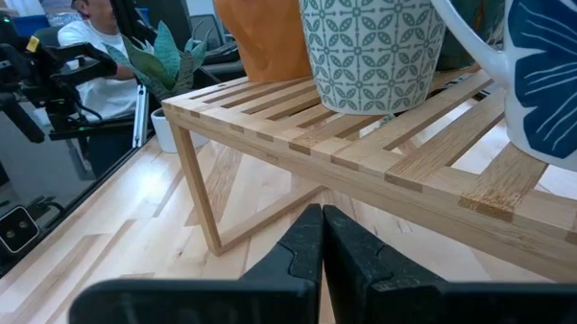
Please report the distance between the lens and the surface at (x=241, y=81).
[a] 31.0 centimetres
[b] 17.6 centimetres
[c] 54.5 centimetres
a
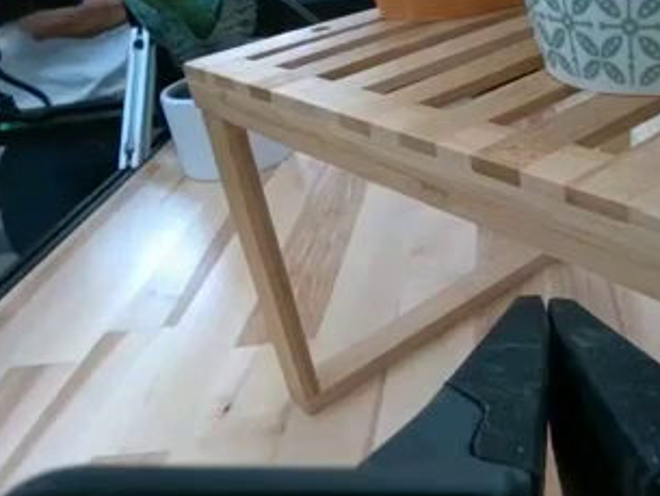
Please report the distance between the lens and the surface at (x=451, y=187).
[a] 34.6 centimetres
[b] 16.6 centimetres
b
